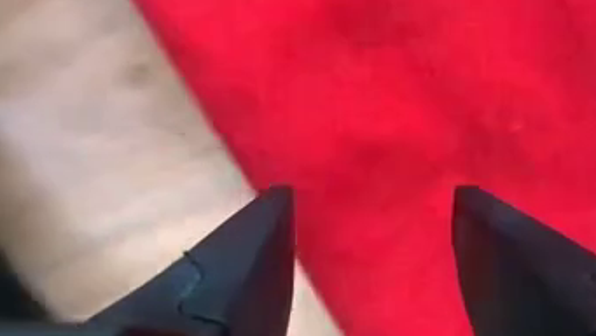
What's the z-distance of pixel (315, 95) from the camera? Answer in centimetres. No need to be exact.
Close to 11 centimetres.
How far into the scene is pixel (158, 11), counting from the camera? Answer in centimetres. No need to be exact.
The depth is 11 centimetres.
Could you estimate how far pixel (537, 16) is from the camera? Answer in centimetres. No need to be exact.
I'd estimate 10 centimetres.
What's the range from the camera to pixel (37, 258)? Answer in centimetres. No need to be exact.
I'd estimate 15 centimetres.
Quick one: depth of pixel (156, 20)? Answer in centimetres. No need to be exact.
11 centimetres or so.
